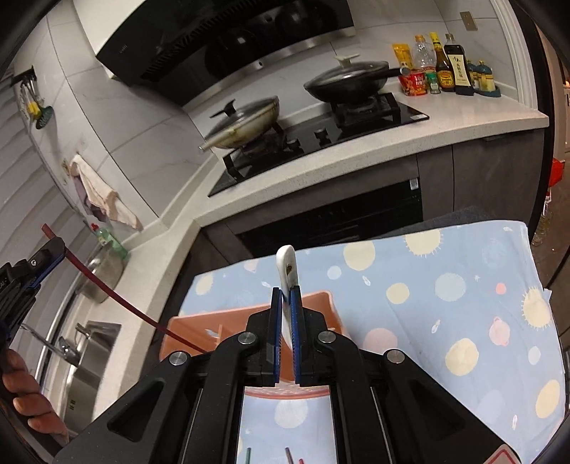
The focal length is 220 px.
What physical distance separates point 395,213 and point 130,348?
2.555ft

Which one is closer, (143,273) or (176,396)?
(176,396)

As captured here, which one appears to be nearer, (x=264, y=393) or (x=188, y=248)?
(x=264, y=393)

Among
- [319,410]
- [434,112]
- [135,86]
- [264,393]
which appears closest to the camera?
[319,410]

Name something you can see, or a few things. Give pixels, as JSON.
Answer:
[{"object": "white ceramic spoon", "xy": [286, 264]}]

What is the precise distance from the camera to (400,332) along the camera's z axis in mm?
238

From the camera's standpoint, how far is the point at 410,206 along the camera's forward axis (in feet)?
1.901

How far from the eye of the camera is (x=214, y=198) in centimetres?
69.7

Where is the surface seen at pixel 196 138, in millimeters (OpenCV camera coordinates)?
(-464, -525, 992)

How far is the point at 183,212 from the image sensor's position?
29.73 inches

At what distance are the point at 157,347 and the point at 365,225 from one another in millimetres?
665

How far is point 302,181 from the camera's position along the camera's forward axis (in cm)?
54.5

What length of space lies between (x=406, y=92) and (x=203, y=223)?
961 millimetres

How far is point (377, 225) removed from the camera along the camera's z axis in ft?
2.105

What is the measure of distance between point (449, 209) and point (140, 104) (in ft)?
4.027

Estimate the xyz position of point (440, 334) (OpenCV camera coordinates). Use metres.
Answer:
(0.192, 0.118, 0.206)

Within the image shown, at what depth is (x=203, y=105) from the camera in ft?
3.015

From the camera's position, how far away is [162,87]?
70.2 centimetres
